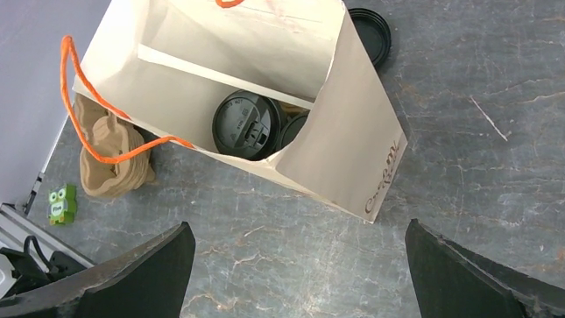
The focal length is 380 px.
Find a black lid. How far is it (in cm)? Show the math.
Position in the image: (373, 29)
Edges: (363, 7), (386, 58)
Apparent span = √((386 - 363)² + (58 - 7)²) = 56 px
Physical span ≈ 7.7 cm
Distance = focal length · physical span / apparent span = 380 · 7.7 / 56 = 52.2 cm
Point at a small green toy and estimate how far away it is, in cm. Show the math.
Position in the image: (63, 205)
Edges: (62, 186), (62, 224)
Apparent span = 224 - 186 = 38 px
Physical span ≈ 7.0 cm
Distance = focal length · physical span / apparent span = 380 · 7.0 / 38 = 70.0 cm
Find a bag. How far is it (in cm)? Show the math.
Position in the image: (182, 51)
Edges: (99, 27), (399, 124)
Apparent span = √((399 - 99)² + (124 - 27)²) = 315 px
Physical span ≈ 29.3 cm
Distance = focal length · physical span / apparent span = 380 · 29.3 / 315 = 35.3 cm
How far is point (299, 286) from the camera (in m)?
0.49
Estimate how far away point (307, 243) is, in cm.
49.5
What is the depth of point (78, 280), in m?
0.09
